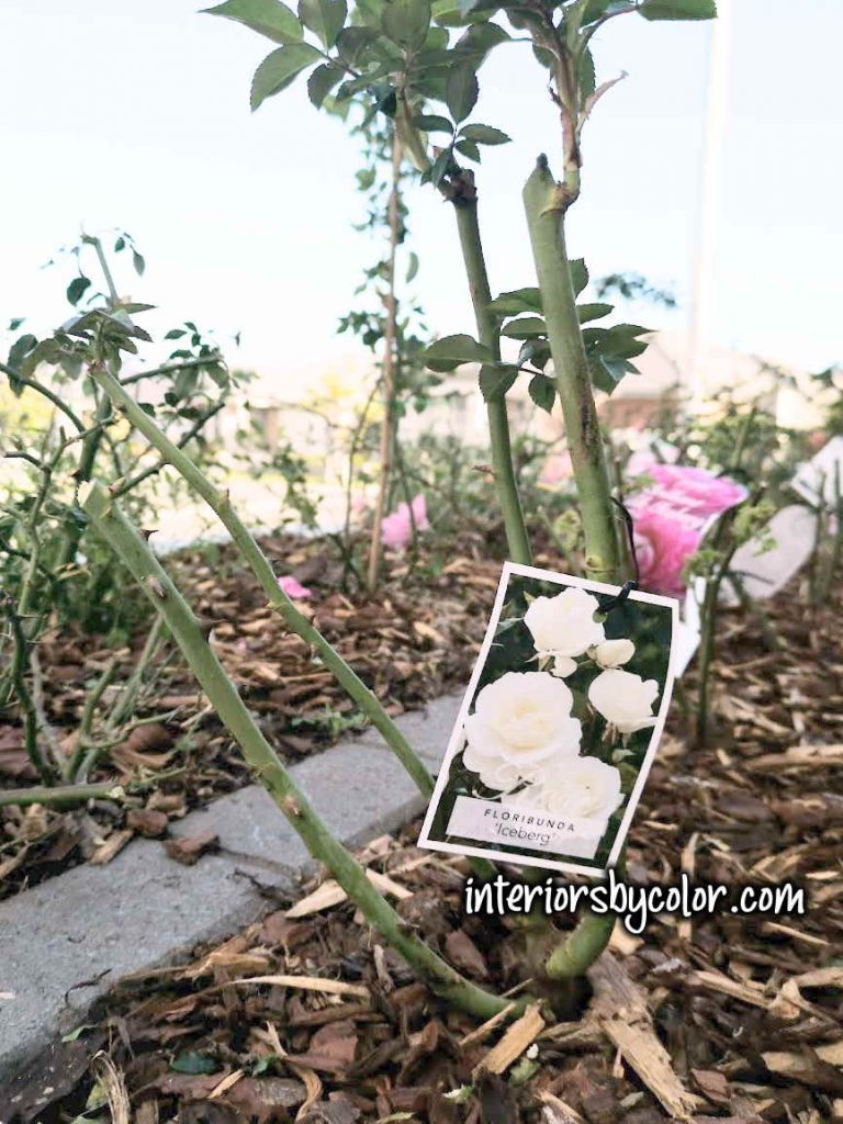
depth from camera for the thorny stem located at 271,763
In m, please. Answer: 0.649 m from the camera.
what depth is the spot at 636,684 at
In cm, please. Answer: It's about 63.1 cm away.
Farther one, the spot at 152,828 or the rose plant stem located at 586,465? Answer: It would be the spot at 152,828.
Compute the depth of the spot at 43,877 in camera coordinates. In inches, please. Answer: Looks like 33.5 in.
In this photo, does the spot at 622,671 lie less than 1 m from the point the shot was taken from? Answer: yes
